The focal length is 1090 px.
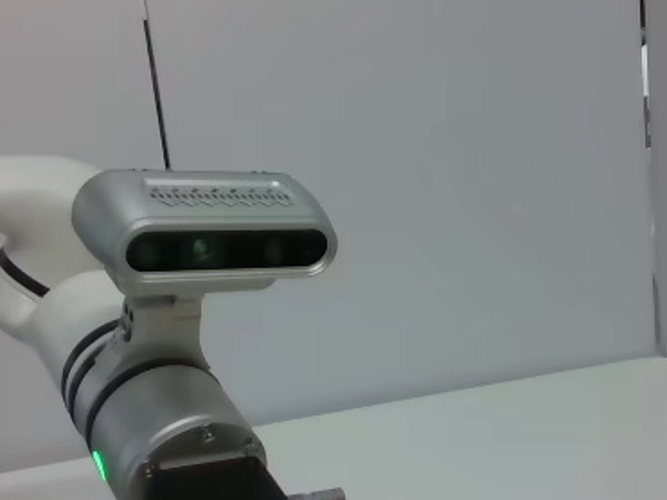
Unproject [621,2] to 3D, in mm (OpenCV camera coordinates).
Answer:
(239, -206, 903)

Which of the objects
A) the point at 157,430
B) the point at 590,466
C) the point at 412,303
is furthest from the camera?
the point at 412,303

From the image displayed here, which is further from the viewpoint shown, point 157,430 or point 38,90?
point 38,90

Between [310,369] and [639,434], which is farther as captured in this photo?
[310,369]

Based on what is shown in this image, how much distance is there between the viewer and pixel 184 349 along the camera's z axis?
45.0cm

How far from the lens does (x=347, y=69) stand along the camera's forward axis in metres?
0.864

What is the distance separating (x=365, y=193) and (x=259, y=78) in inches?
4.84

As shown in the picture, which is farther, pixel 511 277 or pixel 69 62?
pixel 511 277

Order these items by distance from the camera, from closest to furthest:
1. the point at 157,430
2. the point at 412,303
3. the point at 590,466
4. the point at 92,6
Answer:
the point at 157,430
the point at 590,466
the point at 92,6
the point at 412,303

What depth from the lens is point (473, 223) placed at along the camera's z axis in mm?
905

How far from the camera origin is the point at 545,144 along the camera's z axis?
0.908m

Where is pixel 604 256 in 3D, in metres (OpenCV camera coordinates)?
(0.236, 0.005, 0.933)

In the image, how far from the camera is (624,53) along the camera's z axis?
910mm

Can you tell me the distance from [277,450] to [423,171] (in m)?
0.255

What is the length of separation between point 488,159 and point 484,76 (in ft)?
0.220

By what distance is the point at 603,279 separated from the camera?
3.071ft

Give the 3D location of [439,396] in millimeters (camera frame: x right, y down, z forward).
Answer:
(88, 122, 896)

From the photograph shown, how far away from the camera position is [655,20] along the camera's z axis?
897mm

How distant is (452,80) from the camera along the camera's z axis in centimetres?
88.3

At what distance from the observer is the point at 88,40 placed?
81.8 centimetres

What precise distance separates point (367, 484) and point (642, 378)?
0.285 meters

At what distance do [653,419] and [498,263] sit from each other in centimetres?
19.9

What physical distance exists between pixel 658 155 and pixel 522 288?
16.3 centimetres
